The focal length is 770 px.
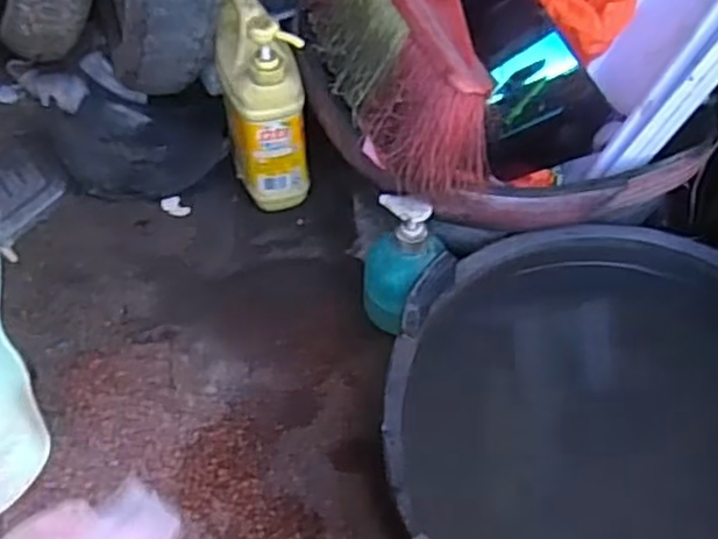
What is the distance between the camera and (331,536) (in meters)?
0.688

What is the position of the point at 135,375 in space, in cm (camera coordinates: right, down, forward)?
(-21.9, 10.6, 78.1)

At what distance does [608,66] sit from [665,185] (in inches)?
6.15

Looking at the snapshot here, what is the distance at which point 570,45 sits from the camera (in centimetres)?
70.4

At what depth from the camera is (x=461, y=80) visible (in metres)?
0.625

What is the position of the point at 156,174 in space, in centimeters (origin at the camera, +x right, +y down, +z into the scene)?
(-24.0, -11.3, 95.0)

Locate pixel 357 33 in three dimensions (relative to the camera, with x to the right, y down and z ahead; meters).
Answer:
(0.001, -0.221, 0.733)

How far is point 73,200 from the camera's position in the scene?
0.908 m

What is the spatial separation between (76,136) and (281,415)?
0.446 metres

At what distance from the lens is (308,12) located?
2.690ft

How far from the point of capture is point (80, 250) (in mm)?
872

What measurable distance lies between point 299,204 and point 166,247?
0.157 metres

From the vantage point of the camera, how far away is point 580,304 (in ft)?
3.104

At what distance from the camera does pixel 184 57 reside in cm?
80.5

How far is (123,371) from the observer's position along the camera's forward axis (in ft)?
2.571

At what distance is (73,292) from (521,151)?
1.602 feet
